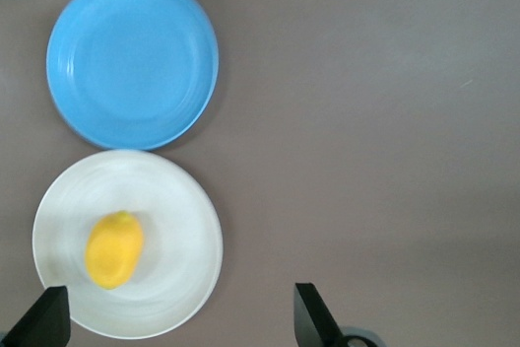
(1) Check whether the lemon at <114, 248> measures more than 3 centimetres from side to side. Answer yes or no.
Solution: yes
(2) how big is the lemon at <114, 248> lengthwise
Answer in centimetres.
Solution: 8.5
